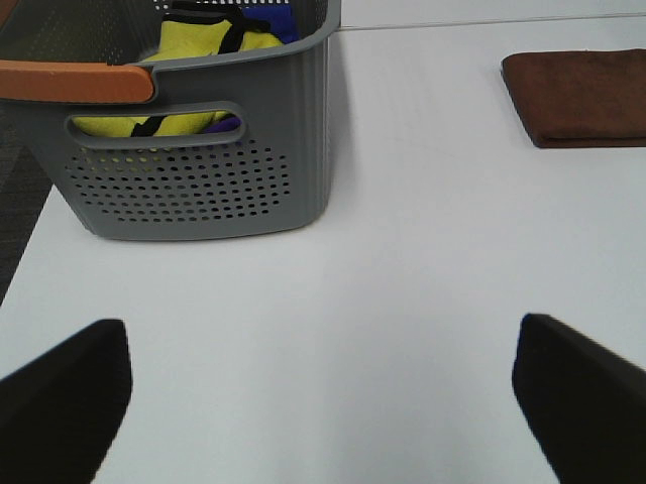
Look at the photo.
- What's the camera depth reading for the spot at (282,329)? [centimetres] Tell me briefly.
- 38.3 cm or so.
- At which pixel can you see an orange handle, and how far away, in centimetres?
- (76,82), 29.4 cm
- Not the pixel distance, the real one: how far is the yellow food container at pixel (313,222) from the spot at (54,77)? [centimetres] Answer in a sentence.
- I don't see a yellow food container.
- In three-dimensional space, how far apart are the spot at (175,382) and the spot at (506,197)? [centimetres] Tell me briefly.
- roughly 32.1 cm
